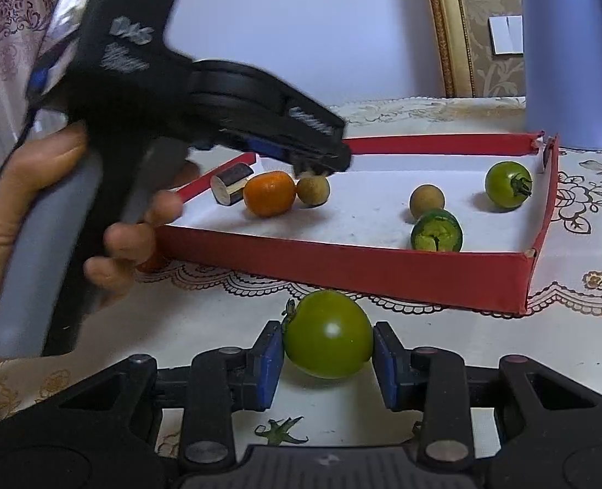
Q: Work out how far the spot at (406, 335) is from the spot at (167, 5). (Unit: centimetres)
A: 18.2 cm
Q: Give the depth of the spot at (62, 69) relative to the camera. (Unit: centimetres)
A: 12.3 cm
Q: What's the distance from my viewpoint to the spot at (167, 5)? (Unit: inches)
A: 5.4 in
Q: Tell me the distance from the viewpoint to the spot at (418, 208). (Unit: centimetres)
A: 27.5 cm
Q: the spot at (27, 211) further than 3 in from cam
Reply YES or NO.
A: YES
